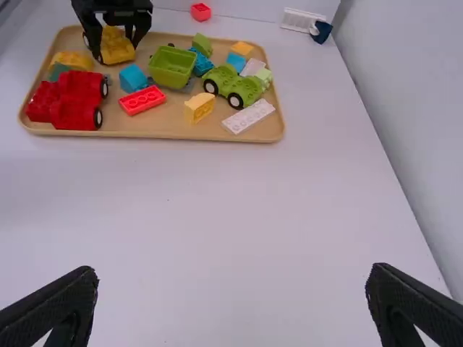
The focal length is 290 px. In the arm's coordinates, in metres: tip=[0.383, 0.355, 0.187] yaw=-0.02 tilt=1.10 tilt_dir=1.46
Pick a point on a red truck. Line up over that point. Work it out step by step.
Red truck: pixel (71, 94)
Where the gripper would land: below the picture
Gap right in the picture ≈ -0.193 m
Gap up in the picture ≈ 0.295 m
Picture right, in the arm's axes = (cos(yaw), sin(yaw)) = (cos(-0.02), sin(-0.02)) = (1.000, -0.020)
Picture up, in the arm's axes = (-sin(yaw), cos(yaw)) = (0.020, 1.000)
Move = gap right × picture right + gap up × picture up = -0.193 × (1.000, -0.020) + 0.295 × (0.020, 1.000) = (-0.187, 0.299) m
New position = tip + move = (0.383, 0.355) + (-0.187, 0.299) = (0.196, 0.654) m
Length of the move = √((-0.187)² + 0.299²) = 0.353 m
Lined up to begin with (within 0.02 m)? 0.353 ≥ 0.02, so no
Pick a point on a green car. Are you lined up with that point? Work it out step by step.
Green car: pixel (234, 85)
Where the gripper would land: below the picture
Gap right in the picture ≈ 0.035 m
Gap up in the picture ≈ 0.371 m
Picture right, in the arm's axes = (cos(yaw), sin(yaw)) = (cos(-0.02), sin(-0.02)) = (1.000, -0.020)
Picture up, in the arm's axes = (-sin(yaw), cos(yaw)) = (0.020, 1.000)
Move = gap right × picture right + gap up × picture up = 0.035 × (1.000, -0.020) + 0.371 × (0.020, 1.000) = (0.042, 0.370) m
New position = tip + move = (0.383, 0.355) + (0.042, 0.370) = (0.425, 0.725) m
Length of the move = √(0.042² + 0.370²) = 0.372 m
Lined up (within 0.02 m)? 0.372 ≥ 0.02, so no
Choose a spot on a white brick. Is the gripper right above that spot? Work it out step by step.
White brick: pixel (248, 116)
Where the gripper would land: below the picture
Gap right in the picture ≈ 0.061 m
Gap up in the picture ≈ 0.317 m
Picture right, in the arm's axes = (cos(yaw), sin(yaw)) = (cos(-0.02), sin(-0.02)) = (1.000, -0.020)
Picture up, in the arm's axes = (-sin(yaw), cos(yaw)) = (0.020, 1.000)
Move = gap right × picture right + gap up × picture up = 0.061 × (1.000, -0.020) + 0.317 × (0.020, 1.000) = (0.067, 0.316) m
New position = tip + move = (0.383, 0.355) + (0.067, 0.316) = (0.450, 0.671) m
Length of the move = √(0.067² + 0.316²) = 0.323 m
Lined up (within 0.02 m)? 0.323 ≥ 0.02, so no
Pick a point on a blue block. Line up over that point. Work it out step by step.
Blue block: pixel (133, 76)
Where the gripper would land: below the picture
Gap right in the picture ≈ -0.122 m
Gap up in the picture ≈ 0.354 m
Picture right, in the arm's axes = (cos(yaw), sin(yaw)) = (cos(-0.02), sin(-0.02)) = (1.000, -0.020)
Picture up, in the arm's axes = (-sin(yaw), cos(yaw)) = (0.020, 1.000)
Move = gap right × picture right + gap up × picture up = -0.122 × (1.000, -0.020) + 0.354 × (0.020, 1.000) = (-0.115, 0.356) m
New position = tip + move = (0.383, 0.355) + (-0.115, 0.356) = (0.268, 0.711) m
Length of the move = √((-0.115)² + 0.356²) = 0.374 m
Lined up to begin with (within 0.02 m)? 0.374 ≥ 0.02, so no
